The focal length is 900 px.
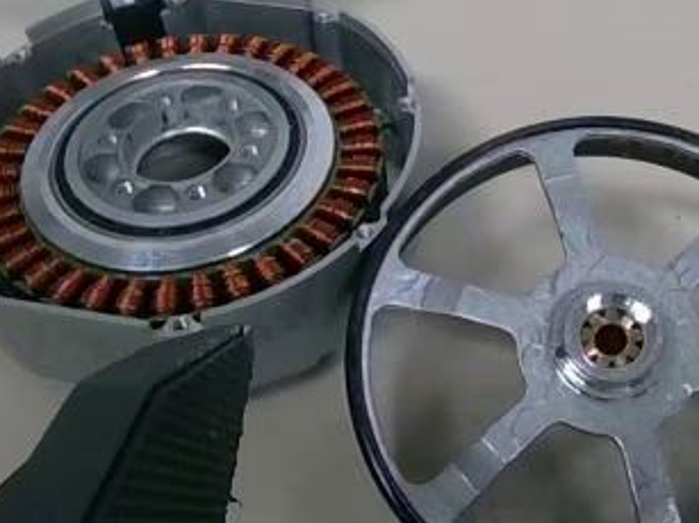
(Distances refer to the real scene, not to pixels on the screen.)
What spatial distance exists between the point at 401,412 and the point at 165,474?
8.8cm

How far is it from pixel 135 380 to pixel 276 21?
13.5cm

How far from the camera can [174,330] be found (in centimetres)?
15.1

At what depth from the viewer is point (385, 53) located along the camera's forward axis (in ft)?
0.605

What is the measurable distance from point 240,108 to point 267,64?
1.3 cm

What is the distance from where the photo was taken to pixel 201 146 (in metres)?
0.184

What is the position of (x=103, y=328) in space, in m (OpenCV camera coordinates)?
(-0.040, 0.011, 0.155)

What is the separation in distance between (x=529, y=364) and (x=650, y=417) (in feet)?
0.067

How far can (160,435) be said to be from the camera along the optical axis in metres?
0.077

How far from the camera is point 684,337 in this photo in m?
0.139

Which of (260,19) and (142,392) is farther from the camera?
(260,19)

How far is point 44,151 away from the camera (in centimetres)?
18.0

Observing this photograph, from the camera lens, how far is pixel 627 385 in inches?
5.38

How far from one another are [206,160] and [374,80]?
39 mm

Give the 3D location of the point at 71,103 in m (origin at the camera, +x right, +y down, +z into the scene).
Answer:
(-0.056, -0.032, 0.188)

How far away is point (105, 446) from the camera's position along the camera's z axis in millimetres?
72

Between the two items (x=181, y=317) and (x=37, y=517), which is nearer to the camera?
(x=37, y=517)

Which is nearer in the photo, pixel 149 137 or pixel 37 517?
pixel 37 517

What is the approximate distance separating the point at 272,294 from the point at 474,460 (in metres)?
0.043

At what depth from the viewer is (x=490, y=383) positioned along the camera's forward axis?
0.164 metres

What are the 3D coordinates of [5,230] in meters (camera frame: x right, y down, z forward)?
(-0.062, -0.006, 0.171)
